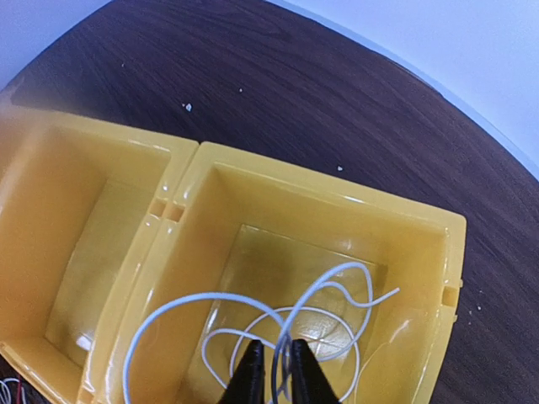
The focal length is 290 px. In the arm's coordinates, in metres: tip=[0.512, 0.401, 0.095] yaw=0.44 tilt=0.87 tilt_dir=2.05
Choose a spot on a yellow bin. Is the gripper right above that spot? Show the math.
Yellow bin: at (306, 226)
Going straight down, the gripper lands at: (284, 343)
Error right in the picture ~ 0.014 m
Error up in the picture ~ 0.061 m
Picture right, in the arm's axes = (cos(yaw), sin(yaw)) = (cos(0.44), sin(0.44)) = (0.905, 0.426)
Picture up, in the arm's axes = (-sin(yaw), cos(yaw)) = (-0.426, 0.905)
Move = error right * picture right + error up * picture up = 0.014 * (0.905, 0.426) + 0.061 * (-0.426, 0.905) = (-0.013, 0.061) m
Target = tip + move = (0.512, 0.401) + (-0.013, 0.061) = (0.499, 0.462) m
Distance to move = sqrt((-0.013)**2 + 0.061**2) = 0.062 m
Lined up (within 0.02 m)? 0.062 >= 0.02, so no
